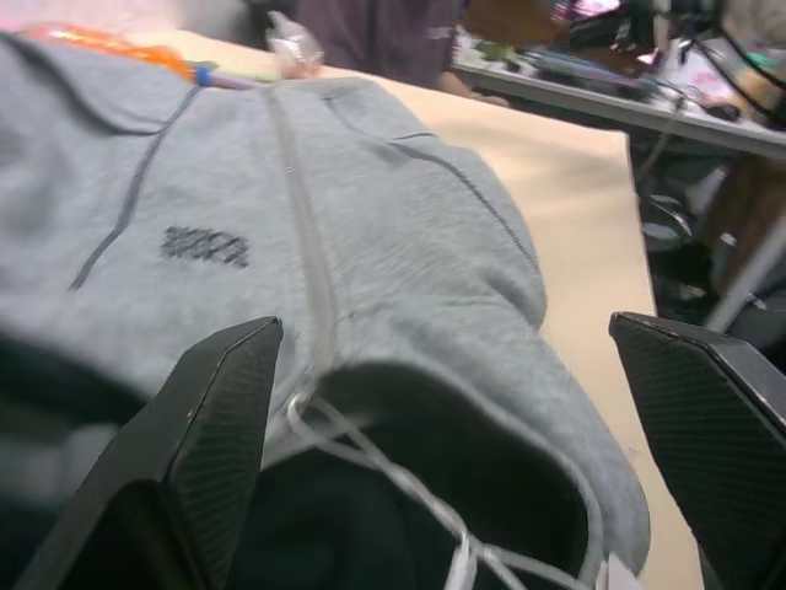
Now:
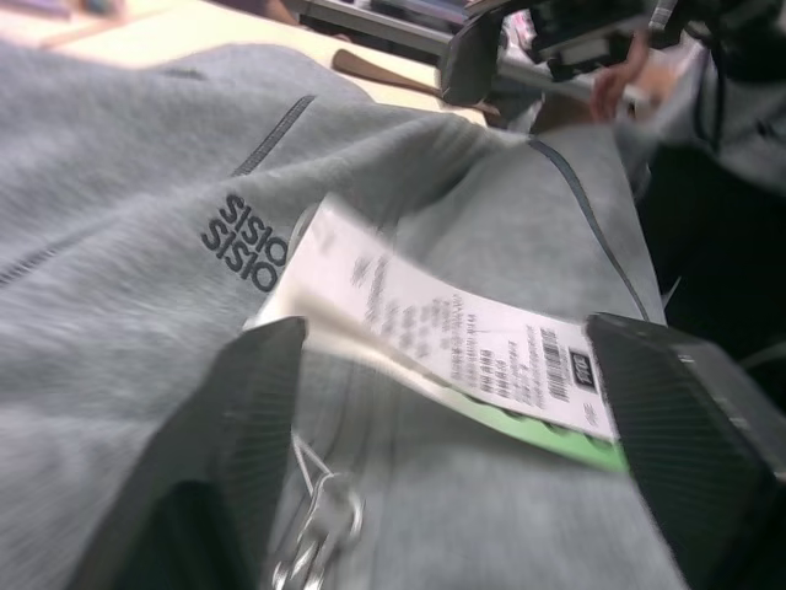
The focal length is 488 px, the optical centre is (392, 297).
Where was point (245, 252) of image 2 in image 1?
moved
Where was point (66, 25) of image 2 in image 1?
hidden
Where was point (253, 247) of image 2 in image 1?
moved
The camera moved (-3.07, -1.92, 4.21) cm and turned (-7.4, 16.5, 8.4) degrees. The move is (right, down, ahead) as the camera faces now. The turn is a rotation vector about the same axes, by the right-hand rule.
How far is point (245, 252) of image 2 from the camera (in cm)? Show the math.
Match in image 1: it moved, so can't triangulate
Depth ≈ 15.5 cm
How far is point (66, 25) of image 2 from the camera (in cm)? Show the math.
Match in image 1: hidden, so can't triangulate
Depth ≈ 40.6 cm
